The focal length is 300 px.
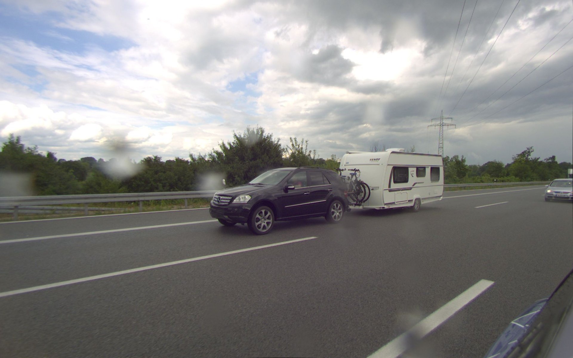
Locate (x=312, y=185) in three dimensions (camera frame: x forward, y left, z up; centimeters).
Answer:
(899, -92, -29)

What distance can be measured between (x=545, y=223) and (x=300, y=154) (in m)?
18.2

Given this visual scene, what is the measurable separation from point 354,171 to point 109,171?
54.8ft

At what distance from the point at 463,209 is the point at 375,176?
17.4ft

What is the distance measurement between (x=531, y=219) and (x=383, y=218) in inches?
203

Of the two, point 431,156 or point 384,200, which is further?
point 431,156

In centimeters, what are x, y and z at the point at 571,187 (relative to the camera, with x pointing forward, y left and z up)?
(1843, -1798, -72)

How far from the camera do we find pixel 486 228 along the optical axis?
8398 millimetres

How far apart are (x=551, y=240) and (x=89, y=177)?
24816mm

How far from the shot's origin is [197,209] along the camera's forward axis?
12.8m

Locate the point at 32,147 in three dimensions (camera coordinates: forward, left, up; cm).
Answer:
(1853, 1562, 169)

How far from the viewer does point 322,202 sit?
9050 mm

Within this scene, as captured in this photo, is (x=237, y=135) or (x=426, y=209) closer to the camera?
(x=426, y=209)

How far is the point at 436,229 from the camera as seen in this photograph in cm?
829

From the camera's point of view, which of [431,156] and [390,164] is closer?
[390,164]

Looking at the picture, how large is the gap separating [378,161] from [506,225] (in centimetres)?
451

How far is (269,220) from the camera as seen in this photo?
25.1 ft

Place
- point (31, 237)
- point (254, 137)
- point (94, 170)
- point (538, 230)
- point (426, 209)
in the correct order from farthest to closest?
point (254, 137) > point (94, 170) > point (426, 209) > point (538, 230) > point (31, 237)

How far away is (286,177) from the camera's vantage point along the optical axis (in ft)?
33.1

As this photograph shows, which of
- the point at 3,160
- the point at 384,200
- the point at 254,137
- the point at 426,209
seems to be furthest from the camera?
the point at 254,137

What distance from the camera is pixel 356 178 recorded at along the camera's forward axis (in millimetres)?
11333

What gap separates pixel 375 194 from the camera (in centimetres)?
1131

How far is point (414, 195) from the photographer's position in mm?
12436
